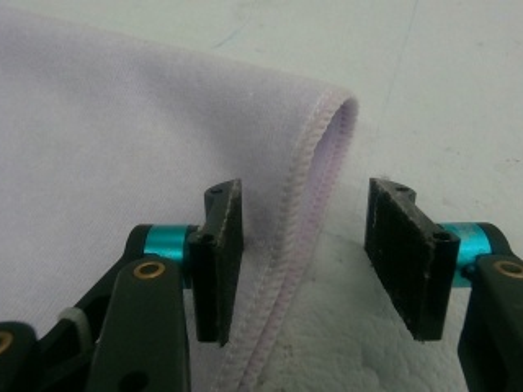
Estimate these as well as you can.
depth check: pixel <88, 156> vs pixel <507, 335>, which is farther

pixel <88, 156>

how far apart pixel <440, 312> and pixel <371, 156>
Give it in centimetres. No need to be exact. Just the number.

6

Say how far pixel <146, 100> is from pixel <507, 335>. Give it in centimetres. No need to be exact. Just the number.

12

